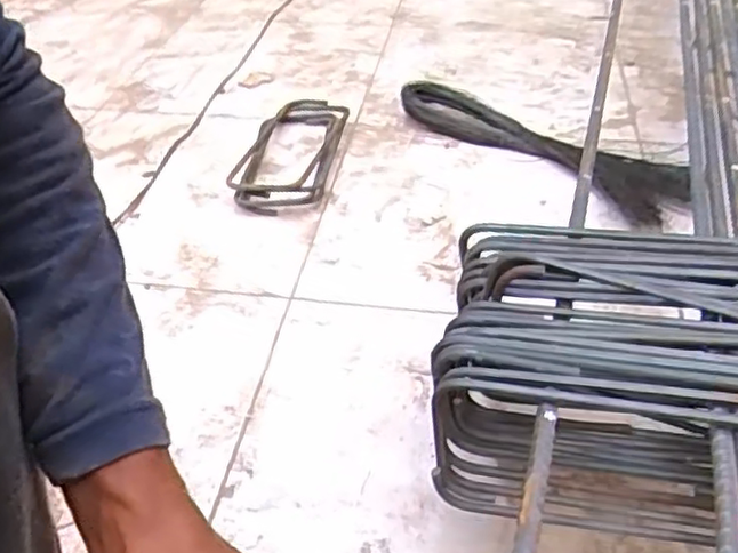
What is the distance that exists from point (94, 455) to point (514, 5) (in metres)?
1.470

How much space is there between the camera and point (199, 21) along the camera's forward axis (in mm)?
1504

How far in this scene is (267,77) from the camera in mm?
1297

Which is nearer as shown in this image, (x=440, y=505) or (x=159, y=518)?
(x=159, y=518)

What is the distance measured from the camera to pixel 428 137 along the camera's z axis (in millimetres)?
1109

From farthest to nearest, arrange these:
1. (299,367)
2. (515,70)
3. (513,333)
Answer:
(515,70)
(299,367)
(513,333)

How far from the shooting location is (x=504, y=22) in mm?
1484

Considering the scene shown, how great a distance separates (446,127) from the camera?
3.663ft

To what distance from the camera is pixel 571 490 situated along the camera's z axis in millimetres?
506

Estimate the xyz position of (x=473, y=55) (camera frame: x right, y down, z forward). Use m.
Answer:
(0.182, -0.386, 1.347)

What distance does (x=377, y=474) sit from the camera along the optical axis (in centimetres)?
63.6

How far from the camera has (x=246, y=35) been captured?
1.434 metres

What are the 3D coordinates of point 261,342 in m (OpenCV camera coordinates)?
(-0.108, 0.066, 0.769)

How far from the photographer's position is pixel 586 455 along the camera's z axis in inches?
20.63

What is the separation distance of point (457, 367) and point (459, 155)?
627 millimetres

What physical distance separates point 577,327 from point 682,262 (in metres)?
0.099

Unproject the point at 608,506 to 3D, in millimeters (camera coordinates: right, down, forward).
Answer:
(154, 149, 499)

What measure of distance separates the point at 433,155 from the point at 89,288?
2.637ft

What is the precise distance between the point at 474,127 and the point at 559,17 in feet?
1.655

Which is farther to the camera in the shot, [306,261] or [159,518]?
[306,261]

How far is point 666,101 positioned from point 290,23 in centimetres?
73.1

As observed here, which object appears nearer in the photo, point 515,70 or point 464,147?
point 464,147

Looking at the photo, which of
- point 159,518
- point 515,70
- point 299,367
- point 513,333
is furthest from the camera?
point 515,70
